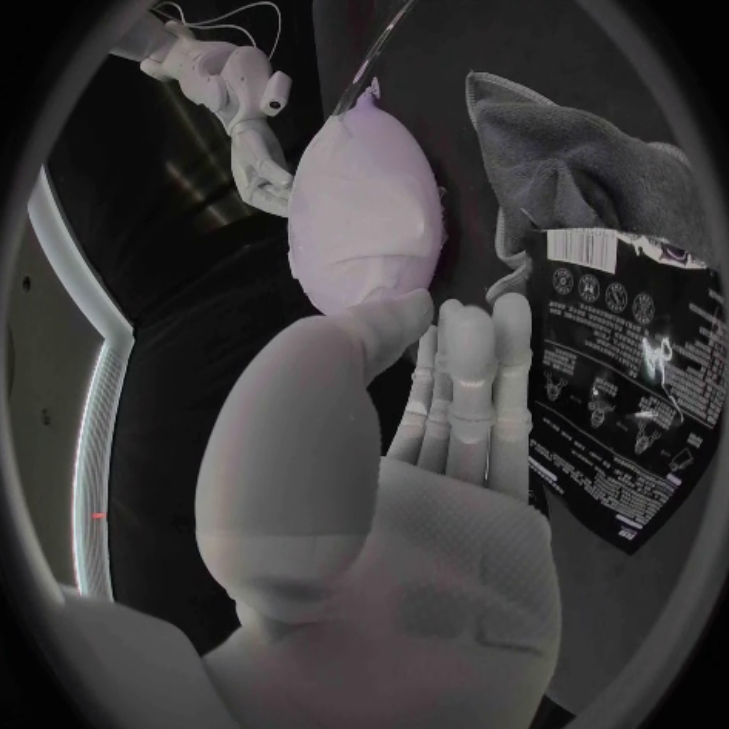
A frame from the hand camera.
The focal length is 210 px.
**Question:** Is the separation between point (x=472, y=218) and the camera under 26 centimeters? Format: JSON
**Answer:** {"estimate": true}

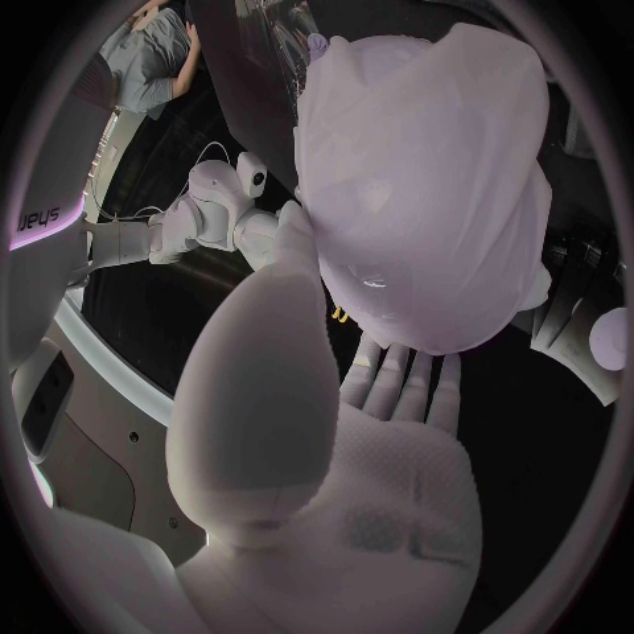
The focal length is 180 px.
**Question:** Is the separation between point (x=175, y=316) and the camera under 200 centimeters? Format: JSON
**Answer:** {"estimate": true}

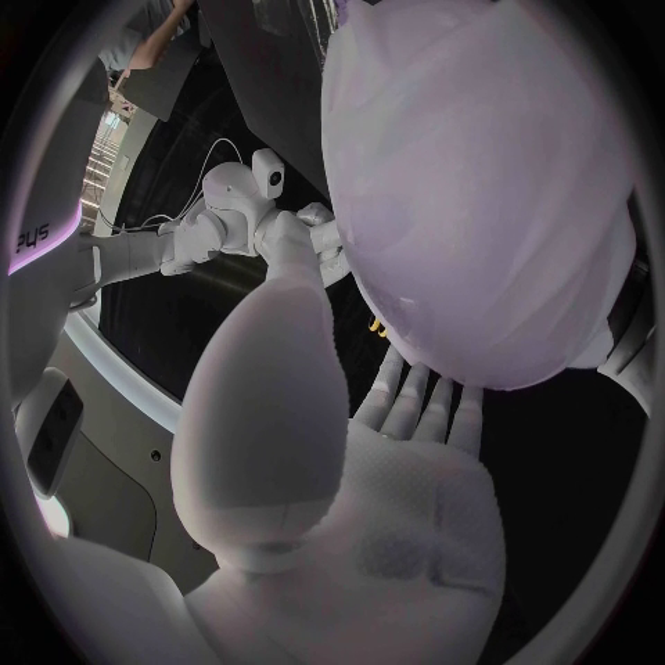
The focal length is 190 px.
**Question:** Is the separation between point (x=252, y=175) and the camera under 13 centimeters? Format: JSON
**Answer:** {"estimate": false}

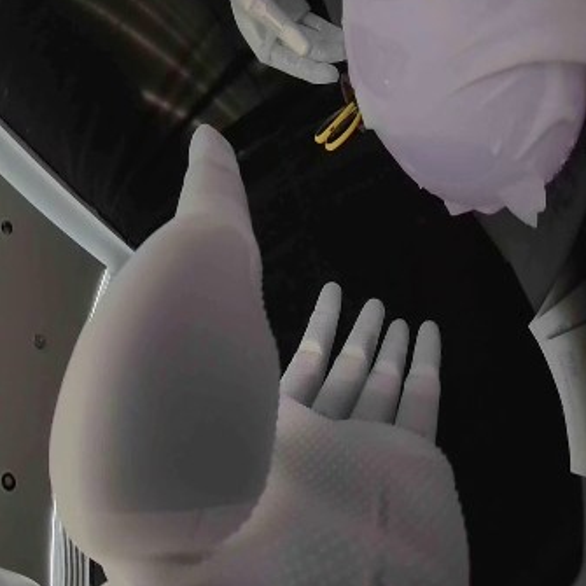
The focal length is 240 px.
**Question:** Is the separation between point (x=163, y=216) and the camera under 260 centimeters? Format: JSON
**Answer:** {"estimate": true}

